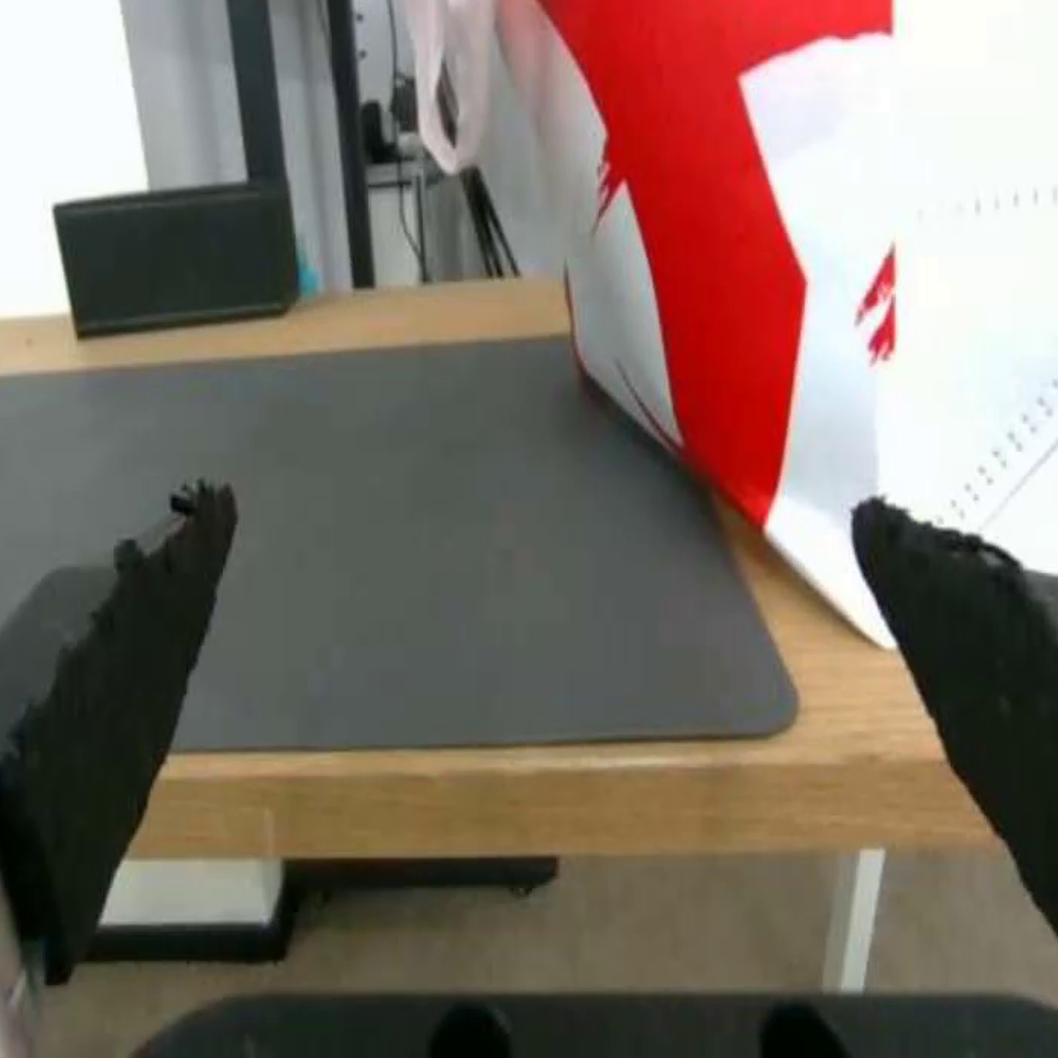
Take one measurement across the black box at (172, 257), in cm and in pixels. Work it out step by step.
True size ≈ 21.8 cm
Endpoints: (64, 270), (295, 244)
Size in pixels = sqrt((295 - 64)^2 + (270 - 244)^2) = 232 px
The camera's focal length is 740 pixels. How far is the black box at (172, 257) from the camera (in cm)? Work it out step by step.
Distance from the camera = focal length * true size / size in pixels = 740 * 21.8 / 232 = 69.5 cm
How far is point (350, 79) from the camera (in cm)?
139.8
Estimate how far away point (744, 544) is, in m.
0.270
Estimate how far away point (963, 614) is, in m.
0.099
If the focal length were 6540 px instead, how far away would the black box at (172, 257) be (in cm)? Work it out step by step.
Distance from the camera = focal length * true size / size in pixels = 6540 * 21.8 / 232 = 614.5 cm
